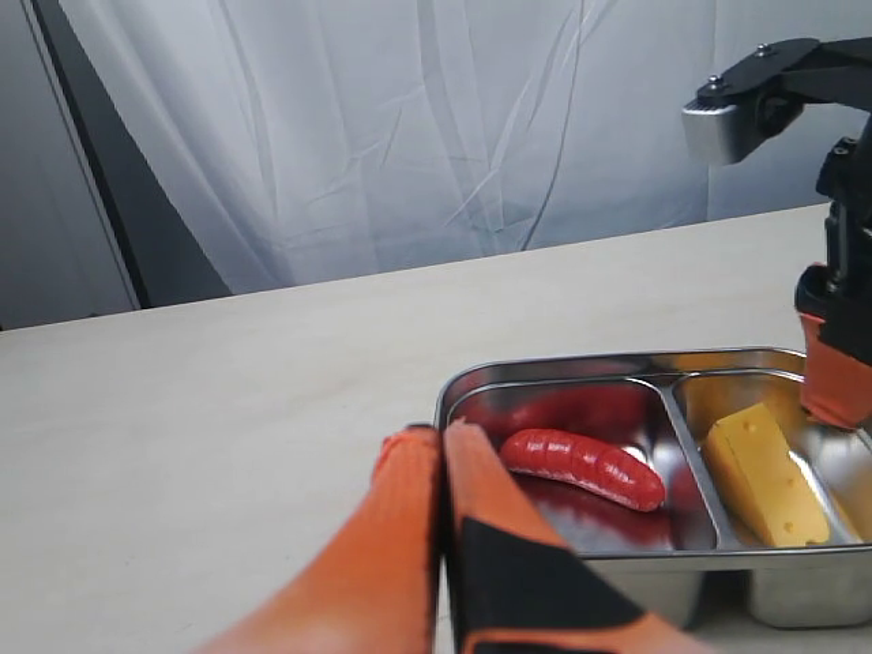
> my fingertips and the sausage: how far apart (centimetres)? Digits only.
28.5
